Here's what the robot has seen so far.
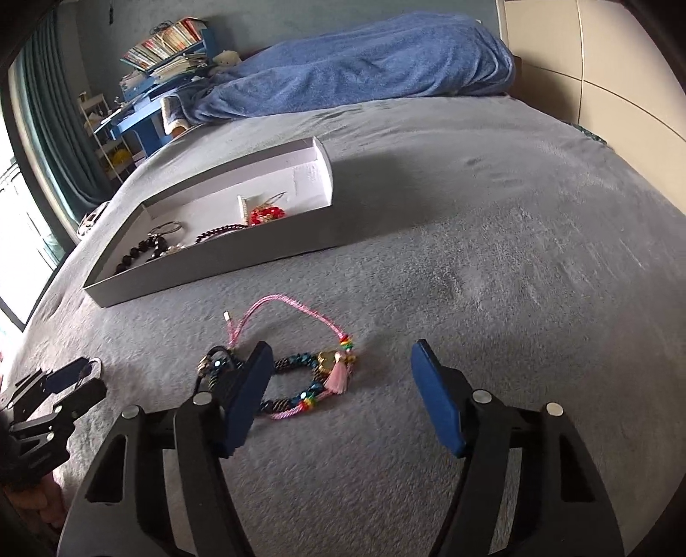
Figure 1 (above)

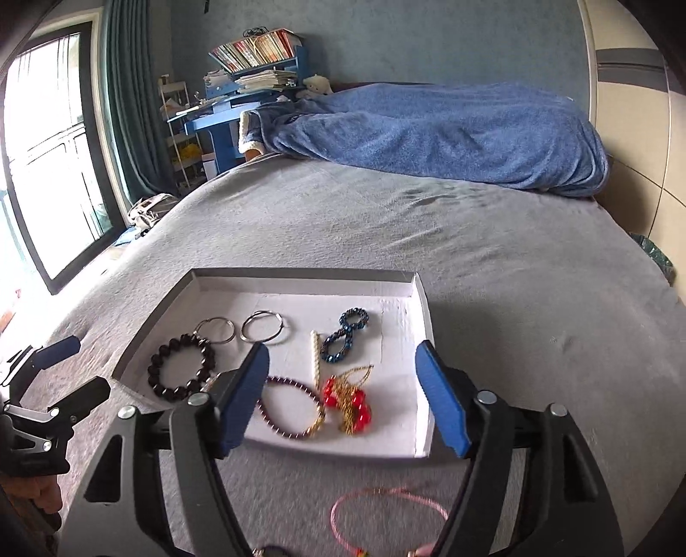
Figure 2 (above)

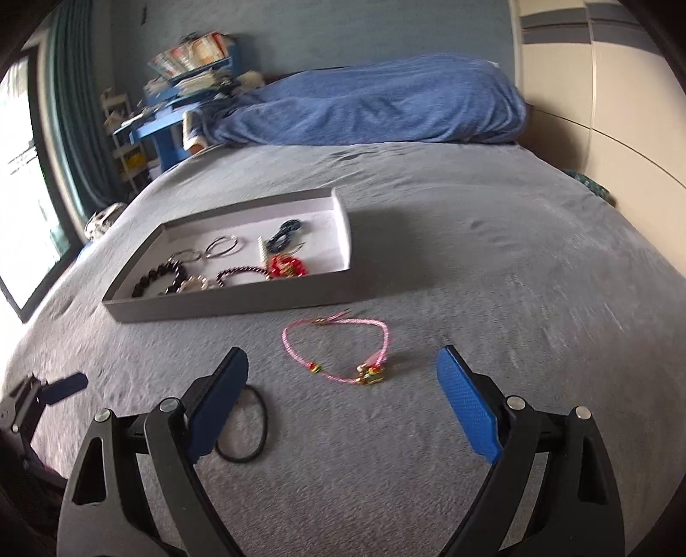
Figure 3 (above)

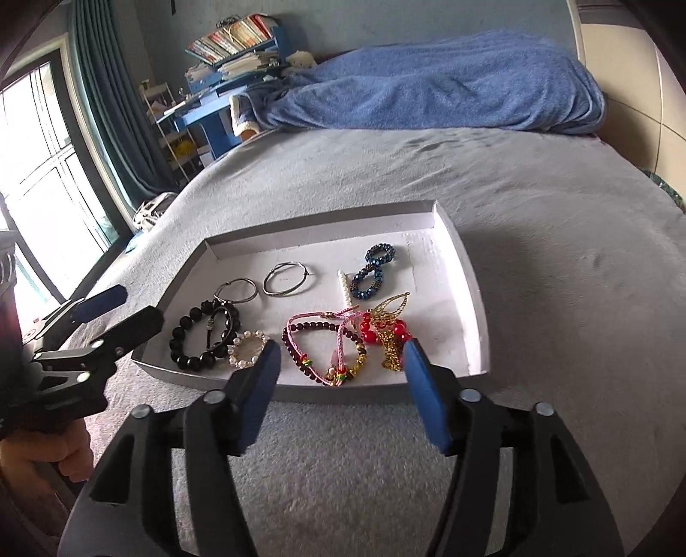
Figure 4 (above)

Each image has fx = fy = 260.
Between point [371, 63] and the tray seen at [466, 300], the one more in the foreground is the tray seen at [466, 300].
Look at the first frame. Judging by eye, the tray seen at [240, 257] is 7.8 in from the camera.
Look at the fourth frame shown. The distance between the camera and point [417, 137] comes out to 22.6 in.
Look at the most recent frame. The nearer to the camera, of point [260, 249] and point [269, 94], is point [260, 249].
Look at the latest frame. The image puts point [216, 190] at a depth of 21.9 in.
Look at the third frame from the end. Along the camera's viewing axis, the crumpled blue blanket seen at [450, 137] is 27.6 in out.
